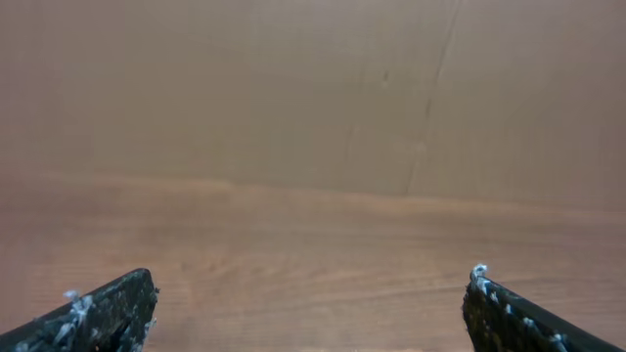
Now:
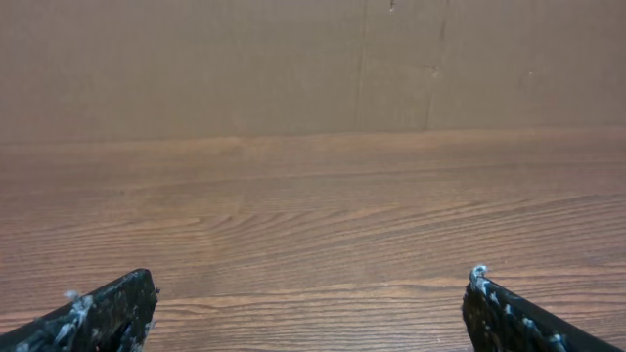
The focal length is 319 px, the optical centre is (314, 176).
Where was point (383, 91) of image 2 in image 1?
[370, 156]
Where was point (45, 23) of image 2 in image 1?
[61, 60]
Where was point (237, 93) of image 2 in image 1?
[232, 142]
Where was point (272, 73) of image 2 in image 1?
[268, 128]
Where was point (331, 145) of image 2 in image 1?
[316, 201]
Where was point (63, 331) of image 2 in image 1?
on the gripper
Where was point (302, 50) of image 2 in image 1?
[299, 111]
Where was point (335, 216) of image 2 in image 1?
[314, 276]
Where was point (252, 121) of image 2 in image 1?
[243, 170]
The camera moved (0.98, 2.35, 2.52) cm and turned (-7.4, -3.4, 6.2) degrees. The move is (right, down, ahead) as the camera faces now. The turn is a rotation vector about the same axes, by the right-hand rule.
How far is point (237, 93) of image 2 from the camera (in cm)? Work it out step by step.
Same point in image 1: (232, 142)
Lens distortion: small
Without the rotation = (232, 142) rotated by (7.4, 3.4, -6.2) degrees = (245, 109)
Shift in y = 109 - 93 = 16 px
Pixels from centre = 109 - 176 = -67 px
Depth = (focal length * move down - pixels from centre * move ahead) / shift = (319 * 2.35 - (-67) * 2.52) / 16 = (749.65 - (-168.84)) / 16 = 918.49 / 16 = 57.4 cm
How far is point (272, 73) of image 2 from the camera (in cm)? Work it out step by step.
Same point in image 1: (268, 128)
Lens distortion: small
Without the rotation = (268, 128) rotated by (7.4, 3.4, -6.2) degrees = (279, 90)
Shift in y = 90 - 73 = 17 px
Pixels from centre = 90 - 176 = -86 px
Depth = (focal length * move down - pixels from centre * move ahead) / shift = (319 * 2.35 - (-86) * 2.52) / 17 = (749.65 - (-216.72)) / 17 = 966.37 / 17 = 56.8 cm
